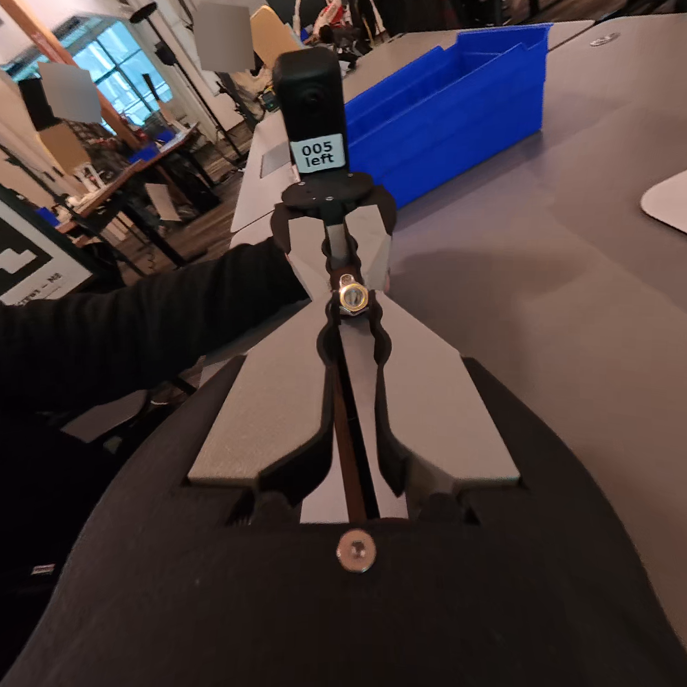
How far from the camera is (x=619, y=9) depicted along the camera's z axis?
2.22 meters

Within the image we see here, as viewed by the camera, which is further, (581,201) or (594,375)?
(581,201)

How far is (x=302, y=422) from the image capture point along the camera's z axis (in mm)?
76

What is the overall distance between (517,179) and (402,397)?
0.38 m

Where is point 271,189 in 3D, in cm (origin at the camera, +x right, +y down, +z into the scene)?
(-16.2, -35.3, 73.5)

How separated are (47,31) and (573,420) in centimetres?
581.0

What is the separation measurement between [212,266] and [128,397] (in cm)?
34.9

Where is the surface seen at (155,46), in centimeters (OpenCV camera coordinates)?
(-270.2, -430.8, 460.8)

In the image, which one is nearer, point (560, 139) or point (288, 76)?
point (288, 76)

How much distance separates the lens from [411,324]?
4.26 inches

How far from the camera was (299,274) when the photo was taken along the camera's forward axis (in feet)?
0.67

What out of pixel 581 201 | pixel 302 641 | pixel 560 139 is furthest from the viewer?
pixel 560 139

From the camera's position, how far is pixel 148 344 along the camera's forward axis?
0.40 m

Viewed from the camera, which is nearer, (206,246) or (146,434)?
(146,434)

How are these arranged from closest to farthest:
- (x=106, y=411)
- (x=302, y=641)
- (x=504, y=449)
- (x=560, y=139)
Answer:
(x=302, y=641), (x=504, y=449), (x=560, y=139), (x=106, y=411)

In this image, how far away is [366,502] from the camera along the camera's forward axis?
21.9 cm

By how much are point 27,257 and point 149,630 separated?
3.022 ft

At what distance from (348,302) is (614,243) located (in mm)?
241

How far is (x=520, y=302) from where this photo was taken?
0.25m

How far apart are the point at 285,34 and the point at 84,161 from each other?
1.57 metres

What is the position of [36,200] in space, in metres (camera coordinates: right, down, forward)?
(-3.518, -1.660, 3.822)

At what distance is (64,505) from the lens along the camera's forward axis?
14.10 inches

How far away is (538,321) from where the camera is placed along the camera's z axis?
0.23m
